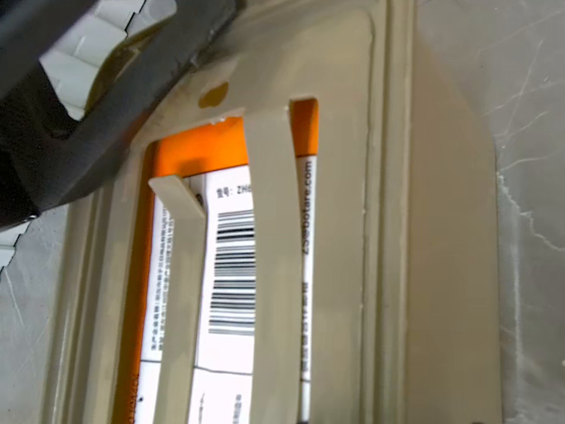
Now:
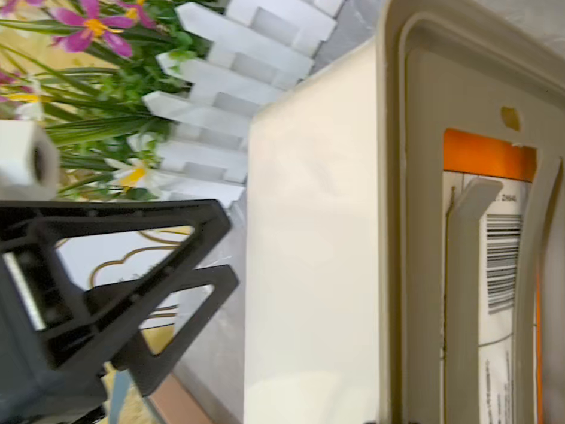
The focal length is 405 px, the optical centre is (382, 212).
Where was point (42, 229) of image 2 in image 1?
moved
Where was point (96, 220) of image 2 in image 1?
moved
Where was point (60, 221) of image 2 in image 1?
moved
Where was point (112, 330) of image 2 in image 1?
moved
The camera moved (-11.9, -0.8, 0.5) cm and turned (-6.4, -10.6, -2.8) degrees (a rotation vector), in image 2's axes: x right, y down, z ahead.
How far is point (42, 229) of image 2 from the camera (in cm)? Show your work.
Same point in image 1: it moved, so can't triangulate
Estimated depth ≈ 15.9 cm
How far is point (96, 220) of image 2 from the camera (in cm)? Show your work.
Same point in image 1: it moved, so can't triangulate
Estimated depth ≈ 16.6 cm
